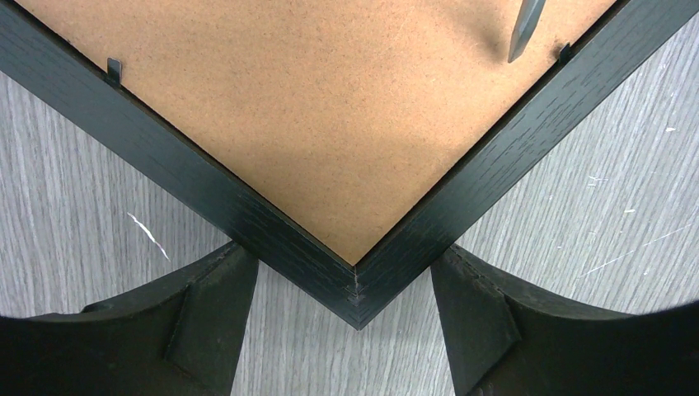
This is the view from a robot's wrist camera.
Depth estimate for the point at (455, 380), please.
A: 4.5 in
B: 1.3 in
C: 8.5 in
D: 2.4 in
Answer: A
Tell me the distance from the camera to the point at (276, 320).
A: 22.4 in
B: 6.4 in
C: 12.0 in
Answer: B
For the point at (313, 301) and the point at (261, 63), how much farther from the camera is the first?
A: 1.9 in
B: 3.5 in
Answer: A
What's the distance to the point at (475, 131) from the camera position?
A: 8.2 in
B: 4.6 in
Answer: B
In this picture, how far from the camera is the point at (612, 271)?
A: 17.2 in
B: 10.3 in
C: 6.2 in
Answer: C
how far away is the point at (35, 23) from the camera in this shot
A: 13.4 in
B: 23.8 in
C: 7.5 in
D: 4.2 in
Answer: D
